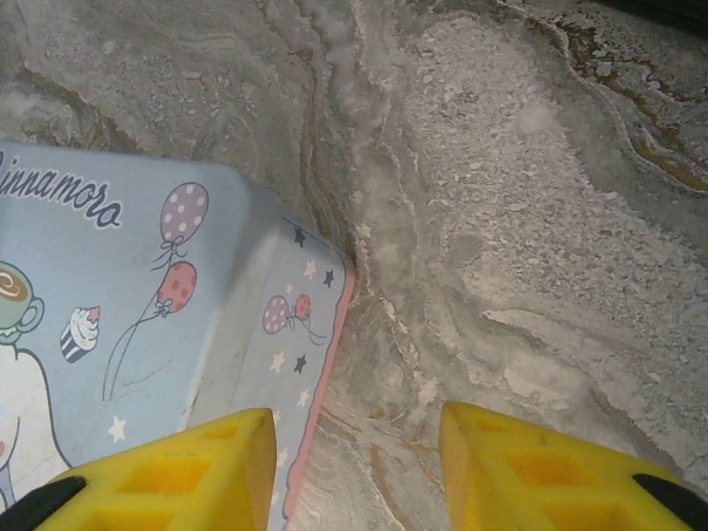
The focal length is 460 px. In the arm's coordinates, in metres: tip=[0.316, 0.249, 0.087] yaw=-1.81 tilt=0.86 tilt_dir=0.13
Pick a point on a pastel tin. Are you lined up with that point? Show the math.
Pastel tin: pixel (141, 266)
Going straight down, the gripper lands at: (437, 422)
Offset right in the image ≈ -0.054 m
Offset up in the image ≈ 0.038 m
Image right, in the arm's axes = (cos(yaw), sin(yaw)) = (cos(-1.81), sin(-1.81)) = (-0.237, -0.972)
Image up, in the arm's axes = (-sin(yaw), cos(yaw)) = (0.972, -0.237)
Move = offset right × image right + offset up × image up = -0.054 × (-0.237, -0.972) + 0.038 × (0.972, -0.237) = (0.050, 0.043) m
Target = tip + move = (0.316, 0.249) + (0.050, 0.043) = (0.366, 0.292) m
Distance to move = √(0.050² + 0.043²) = 0.066 m
Lined up (within 0.02 m)? 0.066 ≥ 0.02, so no
